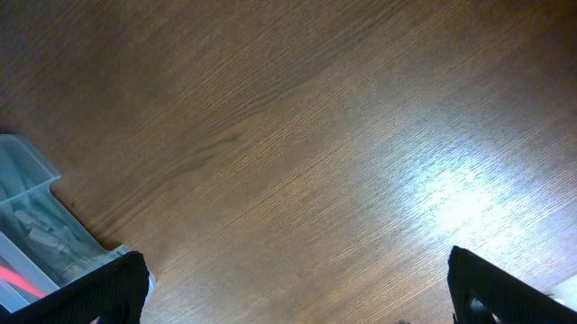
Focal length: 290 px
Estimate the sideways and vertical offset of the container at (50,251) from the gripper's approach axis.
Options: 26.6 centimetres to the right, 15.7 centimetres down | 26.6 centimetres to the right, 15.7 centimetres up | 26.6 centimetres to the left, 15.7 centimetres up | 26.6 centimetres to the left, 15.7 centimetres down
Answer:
26.6 centimetres to the left, 15.7 centimetres down
